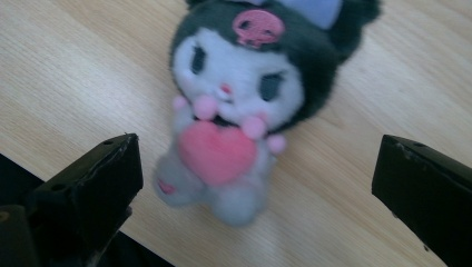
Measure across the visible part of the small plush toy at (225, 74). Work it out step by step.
True span ≈ 6.3 cm
Opposite edges: (172, 43), (302, 119)
Span in the image = √((302 - 172)² + (119 - 43)²) = 151 px
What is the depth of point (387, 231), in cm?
15.2
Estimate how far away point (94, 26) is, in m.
0.134
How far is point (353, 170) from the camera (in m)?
0.146
